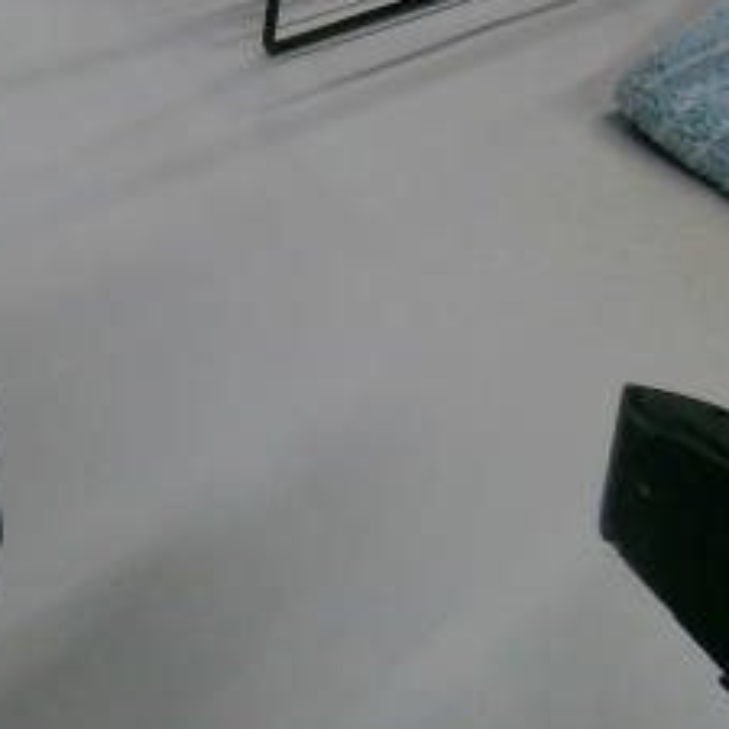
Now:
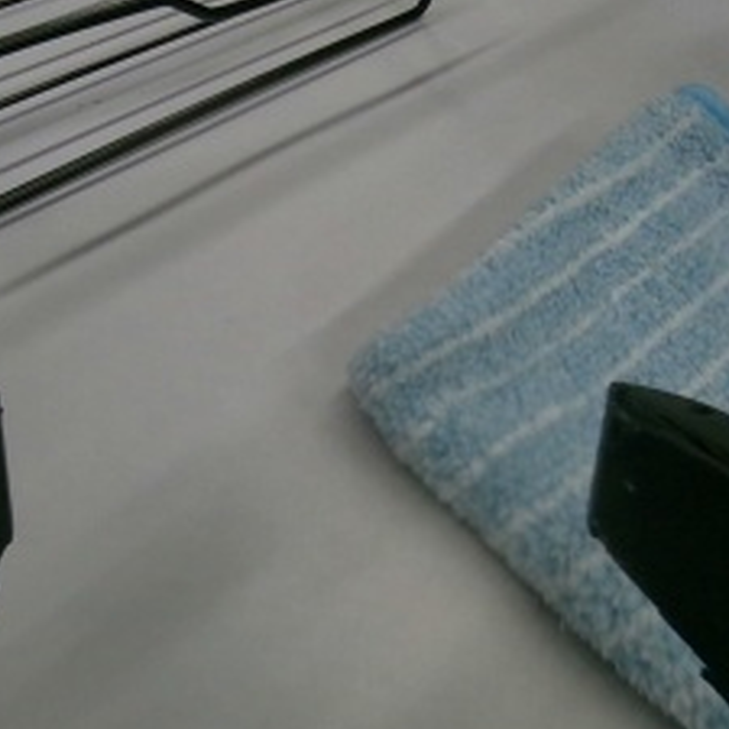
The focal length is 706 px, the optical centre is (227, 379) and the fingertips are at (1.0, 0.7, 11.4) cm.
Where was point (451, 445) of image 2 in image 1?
[706, 113]
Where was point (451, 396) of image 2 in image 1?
[700, 89]
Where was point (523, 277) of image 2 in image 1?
out of view
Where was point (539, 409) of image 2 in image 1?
out of view
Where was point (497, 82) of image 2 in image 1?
out of view
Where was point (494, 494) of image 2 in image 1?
out of view
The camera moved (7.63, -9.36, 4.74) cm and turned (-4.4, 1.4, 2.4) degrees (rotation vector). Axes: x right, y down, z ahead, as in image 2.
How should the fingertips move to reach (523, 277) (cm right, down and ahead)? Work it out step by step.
Match in image 1: out of view, so can't triangulate
Depth by eye ≈ 16.7 cm
Right of the camera = (x - centre x) · depth / focal length = (523 - 227) · 16.7 / 706 = 7.0 cm
Down from the camera = (y - centre y) · depth / focal length = (277 - 379) · 16.7 / 706 = -2.4 cm
From the fingertips = (right, down, depth) - fingertips = (7.0, -2.4, 16.7) - (1.0, 0.7, 11.4) = (6.0, -3.1, 5.3) cm
Between the fingers? no
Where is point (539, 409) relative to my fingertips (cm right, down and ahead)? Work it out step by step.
Match in image 1: out of view, so can't triangulate
Depth by eye ≈ 15.4 cm
Right of the camera = (x - centre x) · depth / focal length = (539 - 227) · 15.4 / 706 = 6.8 cm
Down from the camera = (y - centre y) · depth / focal length = (409 - 379) · 15.4 / 706 = 0.7 cm
From the fingertips = (right, down, depth) - fingertips = (6.8, 0.7, 15.4) - (1.0, 0.7, 11.4) = (5.8, 0.0, 4.0) cm
Between the fingers? no
